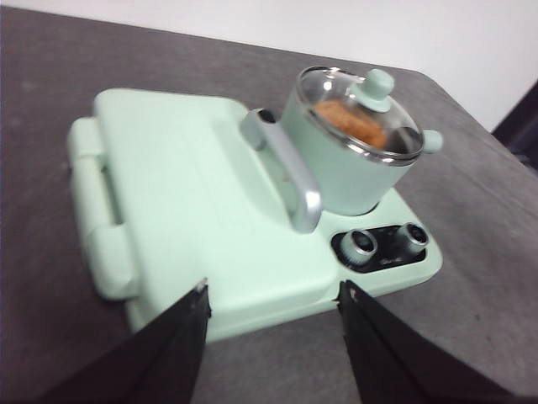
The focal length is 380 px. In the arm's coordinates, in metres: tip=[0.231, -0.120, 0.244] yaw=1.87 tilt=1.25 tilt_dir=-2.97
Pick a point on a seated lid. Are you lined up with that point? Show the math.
Seated lid: pixel (363, 111)
Spot straight below the gripper: below the image
Offset right in the image ≈ 0.125 m
Offset up in the image ≈ 0.313 m
Image right, in the arm's axes = (cos(yaw), sin(yaw)) = (cos(1.87), sin(1.87)) = (-0.295, 0.956)
Image up, in the arm's axes = (-sin(yaw), cos(yaw)) = (-0.956, -0.295)
Move = offset right × image right + offset up × image up = 0.125 × (-0.295, 0.956) + 0.313 × (-0.956, -0.295) = (-0.336, 0.027) m
New position = tip + move = (0.231, -0.120) + (-0.336, 0.027) = (-0.105, -0.093) m
Length of the move = √((-0.336)² + 0.027²) = 0.337 m
Lined up (within 0.02 m)? 0.337 ≥ 0.02, so no
